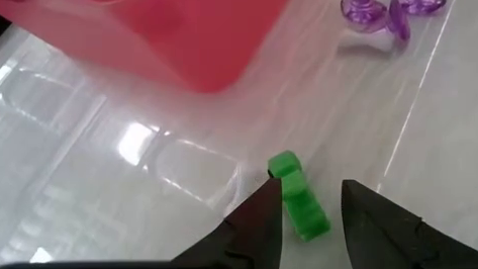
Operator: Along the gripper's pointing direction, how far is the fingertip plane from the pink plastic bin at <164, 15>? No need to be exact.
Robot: 1 in.
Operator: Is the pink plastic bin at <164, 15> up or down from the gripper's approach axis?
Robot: Up.
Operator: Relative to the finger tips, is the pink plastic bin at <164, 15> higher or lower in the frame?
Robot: Higher.
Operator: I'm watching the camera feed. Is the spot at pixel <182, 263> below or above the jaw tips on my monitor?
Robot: Below.
